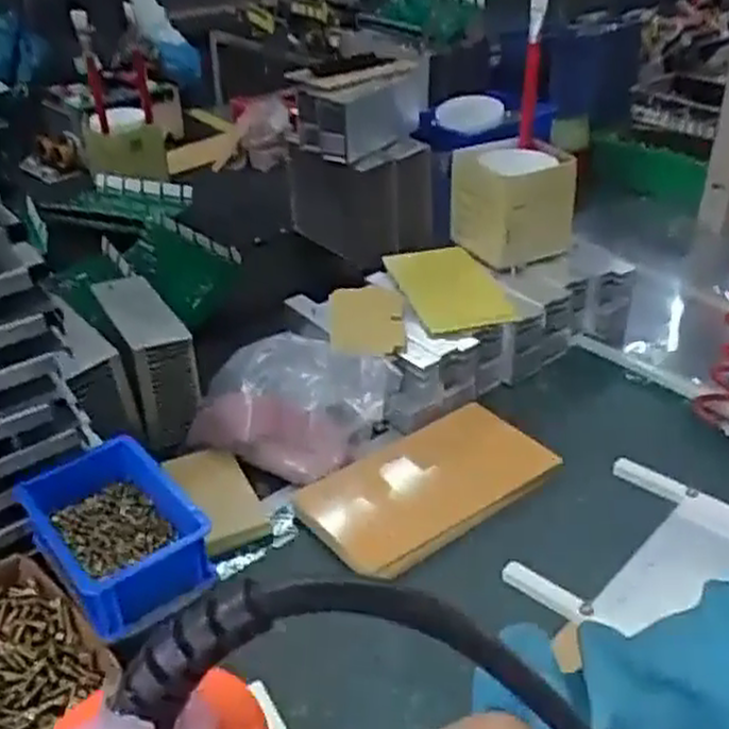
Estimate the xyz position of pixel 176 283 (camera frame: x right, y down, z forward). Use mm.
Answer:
(-250, -109, 1093)

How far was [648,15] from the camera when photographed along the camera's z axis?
164.5cm

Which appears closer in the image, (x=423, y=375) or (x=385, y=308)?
(x=423, y=375)

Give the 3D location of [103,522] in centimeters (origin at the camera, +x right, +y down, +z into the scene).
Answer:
(-20.8, 12.6, 65.7)

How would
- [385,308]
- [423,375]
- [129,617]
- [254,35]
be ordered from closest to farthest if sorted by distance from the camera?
[129,617] → [423,375] → [385,308] → [254,35]

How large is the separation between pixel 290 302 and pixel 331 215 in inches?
12.97

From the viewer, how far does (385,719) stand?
0.568 m

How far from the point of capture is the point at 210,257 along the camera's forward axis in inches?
42.61

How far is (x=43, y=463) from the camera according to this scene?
0.644m

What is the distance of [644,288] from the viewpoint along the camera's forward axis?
1203 mm

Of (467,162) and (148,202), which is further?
(148,202)

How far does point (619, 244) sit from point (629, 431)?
0.551 m

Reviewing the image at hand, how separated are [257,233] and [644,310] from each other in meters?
0.590

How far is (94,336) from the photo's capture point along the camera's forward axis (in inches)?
31.28

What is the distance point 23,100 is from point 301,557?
122.0 centimetres

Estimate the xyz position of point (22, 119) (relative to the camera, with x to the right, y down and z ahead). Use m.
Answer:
(-0.654, -0.469, 1.558)

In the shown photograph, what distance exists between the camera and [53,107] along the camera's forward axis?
1.552 metres

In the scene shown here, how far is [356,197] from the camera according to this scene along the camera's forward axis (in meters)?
1.160

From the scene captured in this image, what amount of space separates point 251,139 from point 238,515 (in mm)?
1003

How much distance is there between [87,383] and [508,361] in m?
0.435

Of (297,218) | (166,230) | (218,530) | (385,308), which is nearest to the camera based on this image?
(218,530)

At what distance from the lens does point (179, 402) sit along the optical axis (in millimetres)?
810

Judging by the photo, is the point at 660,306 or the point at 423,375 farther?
the point at 660,306
